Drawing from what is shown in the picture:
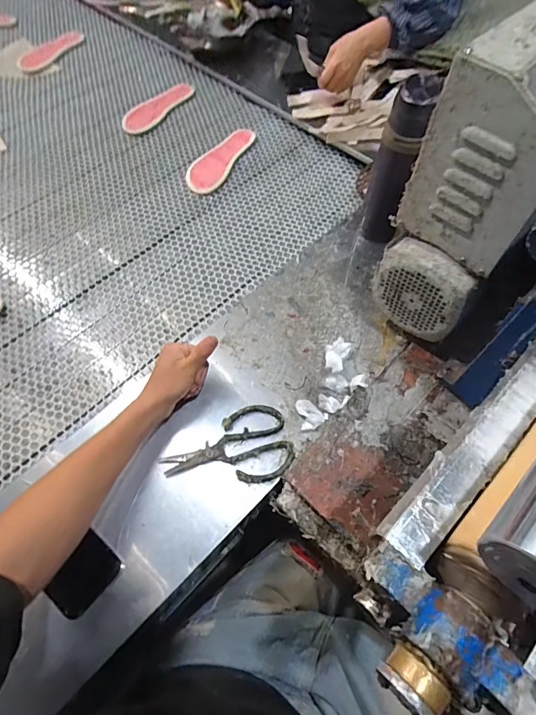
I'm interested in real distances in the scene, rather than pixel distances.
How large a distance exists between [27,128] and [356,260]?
32.13 inches

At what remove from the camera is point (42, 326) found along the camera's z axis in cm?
70.3

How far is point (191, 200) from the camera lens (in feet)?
2.76

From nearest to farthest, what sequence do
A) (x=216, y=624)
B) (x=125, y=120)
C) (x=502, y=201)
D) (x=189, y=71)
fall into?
(x=502, y=201), (x=216, y=624), (x=125, y=120), (x=189, y=71)

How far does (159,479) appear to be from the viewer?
0.55 meters

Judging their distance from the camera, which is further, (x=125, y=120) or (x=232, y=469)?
(x=125, y=120)

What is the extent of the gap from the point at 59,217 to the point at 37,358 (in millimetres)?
314

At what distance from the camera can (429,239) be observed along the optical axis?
534 millimetres

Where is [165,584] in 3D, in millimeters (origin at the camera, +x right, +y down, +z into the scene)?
(-122, 270, 488)

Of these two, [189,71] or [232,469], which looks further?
[189,71]

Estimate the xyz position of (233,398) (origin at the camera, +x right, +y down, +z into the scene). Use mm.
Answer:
(-52, 60, 608)

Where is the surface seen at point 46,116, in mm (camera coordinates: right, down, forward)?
(-518, -562, 958)

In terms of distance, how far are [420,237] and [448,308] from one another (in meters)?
0.10

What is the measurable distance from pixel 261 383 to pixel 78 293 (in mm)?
385

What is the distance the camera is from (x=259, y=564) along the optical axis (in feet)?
1.94

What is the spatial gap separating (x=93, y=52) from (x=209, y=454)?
1.13m

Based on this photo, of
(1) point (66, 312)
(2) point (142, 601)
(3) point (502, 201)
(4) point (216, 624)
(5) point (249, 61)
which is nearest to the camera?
(3) point (502, 201)

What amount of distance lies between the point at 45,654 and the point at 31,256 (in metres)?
0.63

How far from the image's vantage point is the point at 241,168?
0.89m

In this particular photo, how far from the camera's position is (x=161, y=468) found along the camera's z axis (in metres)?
0.55

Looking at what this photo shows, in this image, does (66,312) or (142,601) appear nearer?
(142,601)

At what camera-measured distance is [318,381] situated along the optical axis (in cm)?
62.3

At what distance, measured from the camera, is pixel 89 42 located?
1.10 metres
